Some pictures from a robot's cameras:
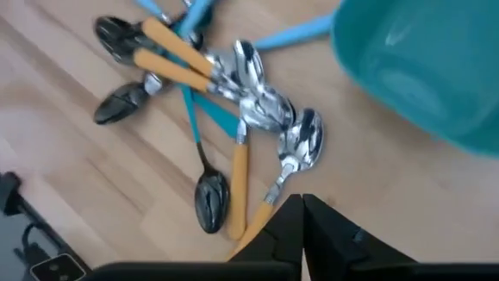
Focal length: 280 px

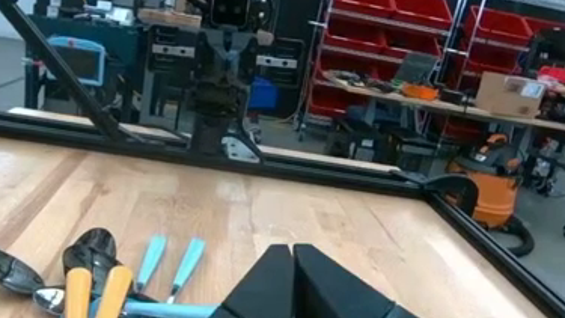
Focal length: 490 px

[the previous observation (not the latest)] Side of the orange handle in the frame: left.
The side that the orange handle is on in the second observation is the left.
